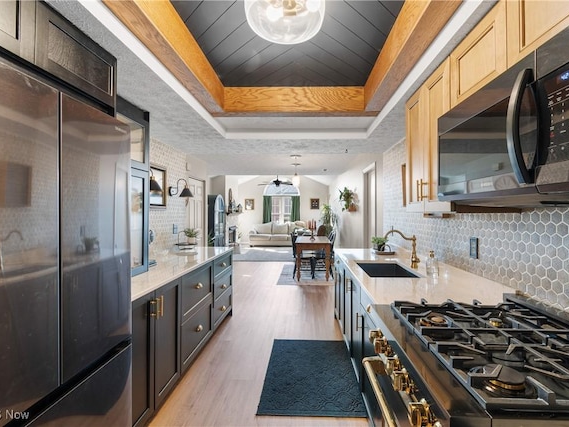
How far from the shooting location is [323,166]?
6.99 m

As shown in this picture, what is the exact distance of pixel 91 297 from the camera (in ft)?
3.82

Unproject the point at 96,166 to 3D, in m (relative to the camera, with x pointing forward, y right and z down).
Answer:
(1.20, -0.76, -0.19)

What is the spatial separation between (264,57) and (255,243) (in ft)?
31.1

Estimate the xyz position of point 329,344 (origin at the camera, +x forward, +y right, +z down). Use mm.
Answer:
(2830, 446, 1281)

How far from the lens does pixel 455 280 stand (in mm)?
1787

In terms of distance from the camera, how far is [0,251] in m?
0.82

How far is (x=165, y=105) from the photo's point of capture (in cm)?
220

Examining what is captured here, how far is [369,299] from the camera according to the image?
157 cm

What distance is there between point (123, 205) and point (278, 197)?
1155 centimetres

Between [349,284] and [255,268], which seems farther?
[255,268]

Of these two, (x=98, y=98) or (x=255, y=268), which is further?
(x=255, y=268)

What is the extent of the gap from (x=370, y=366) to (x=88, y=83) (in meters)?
1.71

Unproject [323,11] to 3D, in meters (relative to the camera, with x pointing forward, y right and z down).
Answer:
(1.24, 0.17, -0.87)

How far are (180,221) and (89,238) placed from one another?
104 inches

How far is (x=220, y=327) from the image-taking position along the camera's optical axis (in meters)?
3.25

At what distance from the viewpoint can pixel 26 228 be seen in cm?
90

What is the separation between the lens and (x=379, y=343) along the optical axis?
115 centimetres

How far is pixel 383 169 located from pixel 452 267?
230cm

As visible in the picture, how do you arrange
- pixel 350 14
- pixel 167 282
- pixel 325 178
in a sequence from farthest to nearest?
pixel 325 178, pixel 167 282, pixel 350 14

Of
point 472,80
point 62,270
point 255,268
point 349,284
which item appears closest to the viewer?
point 62,270

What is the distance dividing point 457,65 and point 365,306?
4.44ft

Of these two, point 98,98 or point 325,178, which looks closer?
point 98,98
